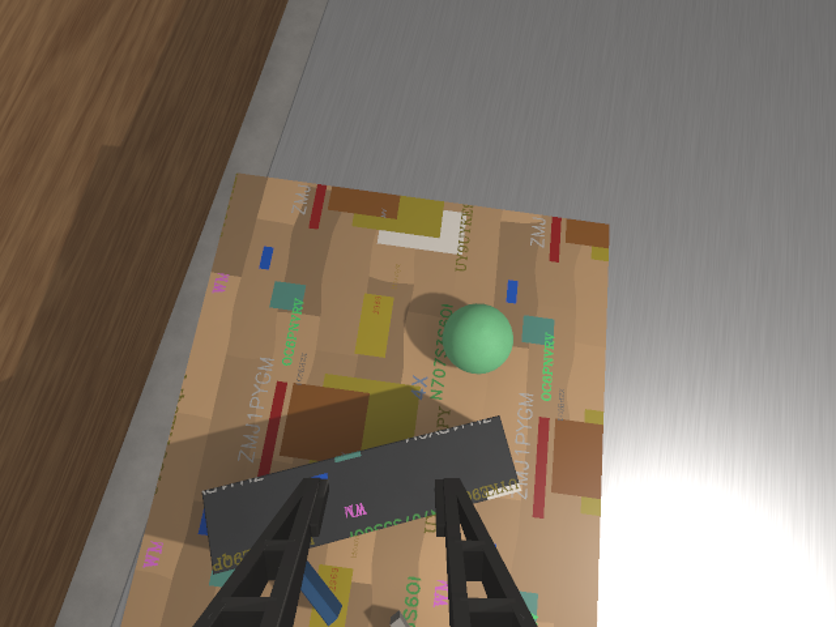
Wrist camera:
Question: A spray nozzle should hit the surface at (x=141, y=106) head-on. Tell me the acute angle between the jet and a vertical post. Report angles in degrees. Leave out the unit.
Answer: 90

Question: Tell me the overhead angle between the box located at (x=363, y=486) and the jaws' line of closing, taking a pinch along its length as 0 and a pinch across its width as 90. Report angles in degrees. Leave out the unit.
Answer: 14

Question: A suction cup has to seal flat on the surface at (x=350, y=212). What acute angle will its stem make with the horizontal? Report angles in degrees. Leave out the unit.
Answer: 90

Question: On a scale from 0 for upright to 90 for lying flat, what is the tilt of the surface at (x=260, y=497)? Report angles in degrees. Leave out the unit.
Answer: 90

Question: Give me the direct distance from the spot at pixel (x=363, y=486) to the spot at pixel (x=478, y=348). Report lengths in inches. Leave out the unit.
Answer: 5

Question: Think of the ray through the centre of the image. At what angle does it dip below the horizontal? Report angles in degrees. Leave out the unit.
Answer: 73

